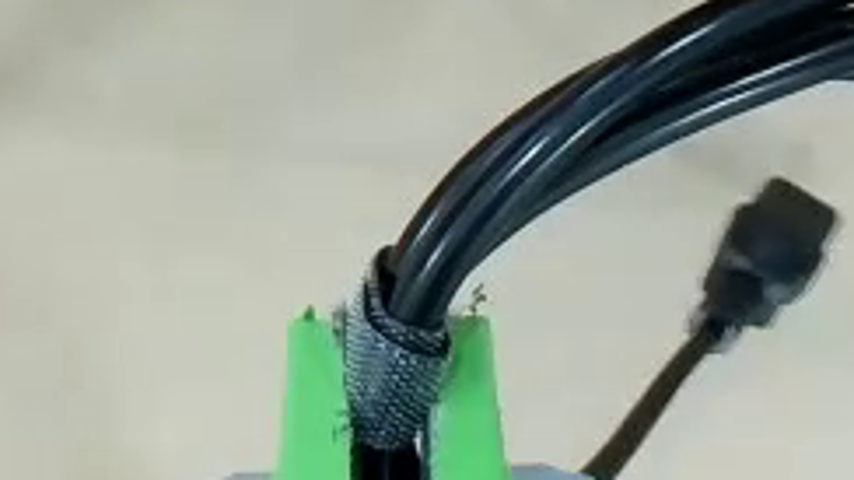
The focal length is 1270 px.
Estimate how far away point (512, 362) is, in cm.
33.6
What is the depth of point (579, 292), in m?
0.333
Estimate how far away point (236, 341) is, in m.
0.332
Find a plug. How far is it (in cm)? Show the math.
Location: (775, 243)
Edges: (722, 348), (801, 191)
Span in pixels = sqrt((801 - 722)^2 + (348 - 191)^2) = 176 px
True span ≈ 4.8 cm
Distance from the camera = focal length * true span / span in pixels = 1270 * 4.8 / 176 = 34.6 cm
